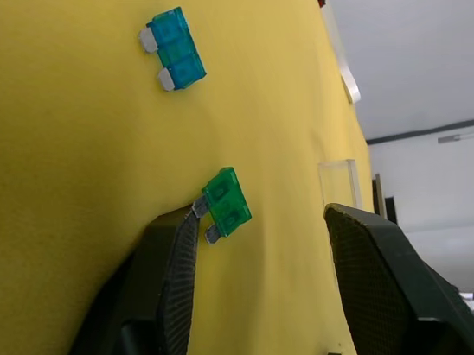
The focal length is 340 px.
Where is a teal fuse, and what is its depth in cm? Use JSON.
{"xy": [174, 47], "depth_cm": 8.9}
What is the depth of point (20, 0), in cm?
5.5
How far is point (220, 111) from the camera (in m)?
0.12
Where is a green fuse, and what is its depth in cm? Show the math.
Pixel: (227, 203)
Edge pixels: (209, 182), (233, 231)
Apparent size = √((233 − 209)² + (231 − 182)²) = 55 px
Physical size ≈ 1.6 cm
Depth = focal length × physical size / apparent size = 340 × 1.6 / 55 = 9.9 cm
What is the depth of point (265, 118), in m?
0.15
